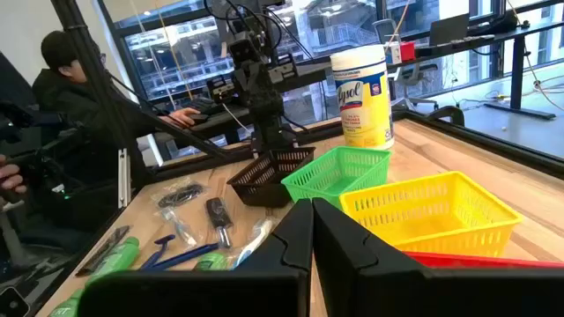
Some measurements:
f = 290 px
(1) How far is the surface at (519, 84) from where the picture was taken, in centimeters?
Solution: 271.8
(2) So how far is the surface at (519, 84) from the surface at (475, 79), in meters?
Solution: 0.888
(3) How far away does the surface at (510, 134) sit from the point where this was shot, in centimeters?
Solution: 236.5
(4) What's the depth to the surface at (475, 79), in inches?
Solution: 139.9
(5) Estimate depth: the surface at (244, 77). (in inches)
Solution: 21.6
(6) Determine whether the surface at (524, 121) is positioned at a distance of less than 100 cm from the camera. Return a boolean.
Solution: False
